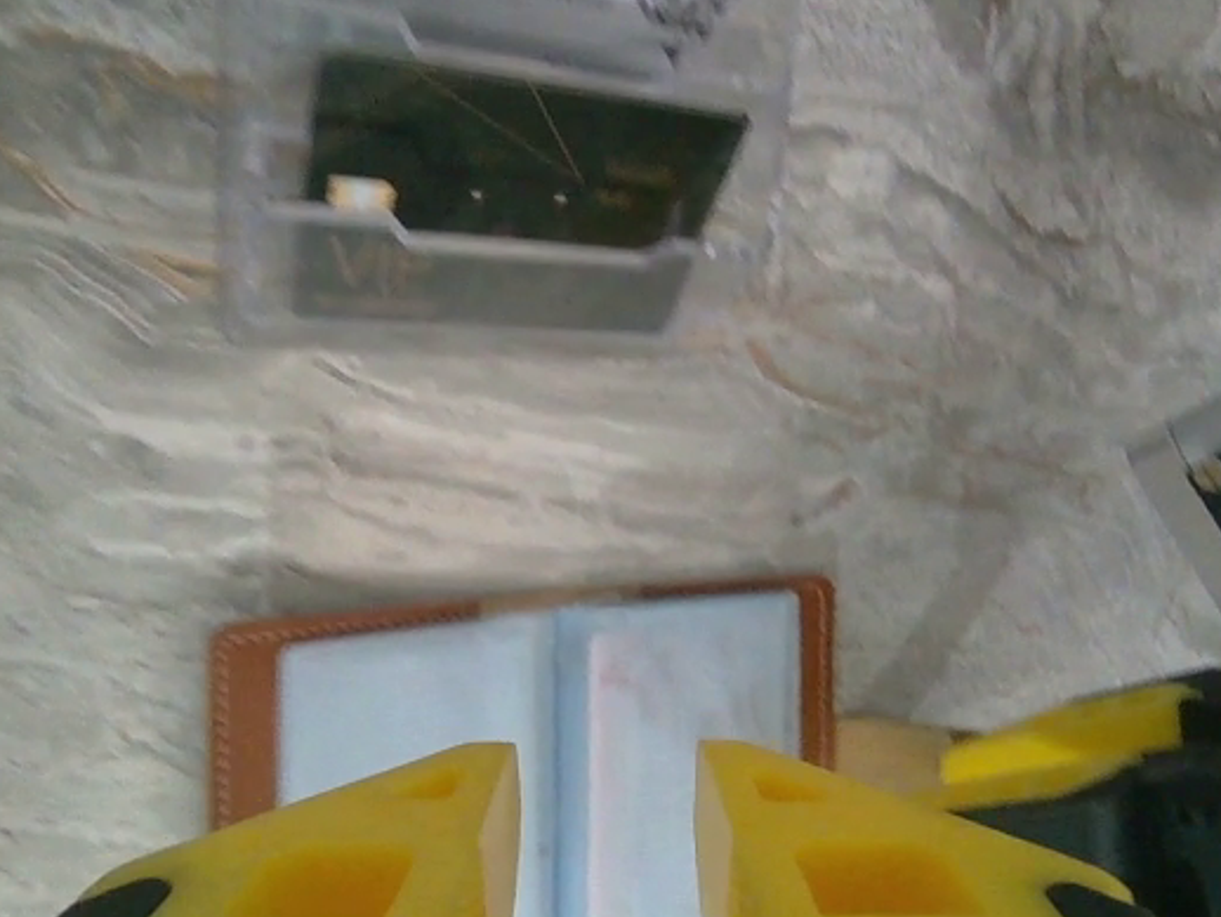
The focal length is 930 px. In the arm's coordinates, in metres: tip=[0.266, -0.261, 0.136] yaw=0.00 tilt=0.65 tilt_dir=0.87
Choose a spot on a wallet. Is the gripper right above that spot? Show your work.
Wallet: pixel (606, 684)
Where the gripper would land: (371, 629)
Gap right in the image: about 0.053 m
Gap up in the image: about -0.016 m
Image right, in the arm's axes = (cos(yaw), sin(yaw)) = (cos(0.00), sin(0.00)) = (1.000, 0.000)
Image up, in the arm's axes = (-sin(yaw), cos(yaw)) = (0.000, 1.000)
Move = gap right * image right + gap up * image up = 0.053 * (1.000, 0.000) + (-0.016) * (0.000, 1.000) = (0.053, -0.016) m
Target = tip + move = (0.266, -0.261) + (0.053, -0.016) = (0.319, -0.277) m
Distance to move = sqrt(0.053^2 + (-0.016)^2) = 0.055 m
Lined up (within 0.02 m)? 0.055 >= 0.02, so no
